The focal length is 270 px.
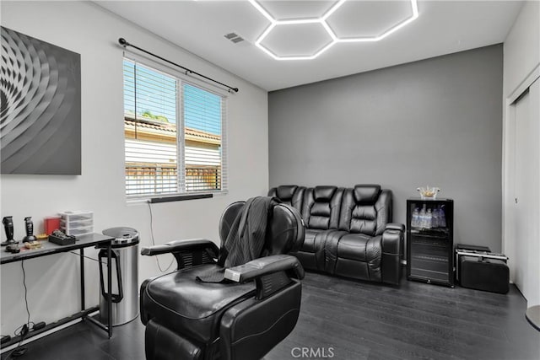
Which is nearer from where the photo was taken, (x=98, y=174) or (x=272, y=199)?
(x=272, y=199)

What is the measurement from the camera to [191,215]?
11.2 feet

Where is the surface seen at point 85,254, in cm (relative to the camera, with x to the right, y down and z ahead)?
(-165, 66, 238)

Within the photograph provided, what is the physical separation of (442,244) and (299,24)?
2968 mm

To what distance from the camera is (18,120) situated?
6.44ft

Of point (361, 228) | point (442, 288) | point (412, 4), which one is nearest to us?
point (412, 4)

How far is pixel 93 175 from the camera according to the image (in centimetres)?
242

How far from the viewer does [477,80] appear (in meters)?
3.35

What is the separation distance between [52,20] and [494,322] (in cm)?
443

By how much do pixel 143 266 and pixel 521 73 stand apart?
4.32 m

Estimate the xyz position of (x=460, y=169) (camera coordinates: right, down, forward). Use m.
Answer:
(2.46, -0.14, 3.44)

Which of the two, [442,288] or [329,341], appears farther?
[442,288]

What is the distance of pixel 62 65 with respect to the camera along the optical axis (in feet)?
7.20

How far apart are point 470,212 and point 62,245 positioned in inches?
169

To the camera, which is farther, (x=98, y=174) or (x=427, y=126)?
(x=427, y=126)

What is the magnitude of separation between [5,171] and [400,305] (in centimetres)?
348

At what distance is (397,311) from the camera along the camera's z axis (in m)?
2.48

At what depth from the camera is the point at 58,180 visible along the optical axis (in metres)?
2.20

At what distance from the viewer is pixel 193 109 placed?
139 inches

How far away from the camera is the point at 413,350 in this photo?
192 centimetres

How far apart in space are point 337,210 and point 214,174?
1.85 metres

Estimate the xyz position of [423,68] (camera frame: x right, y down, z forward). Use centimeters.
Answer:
(209, -152, 364)

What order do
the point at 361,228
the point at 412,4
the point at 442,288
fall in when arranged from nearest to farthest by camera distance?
the point at 412,4 → the point at 442,288 → the point at 361,228
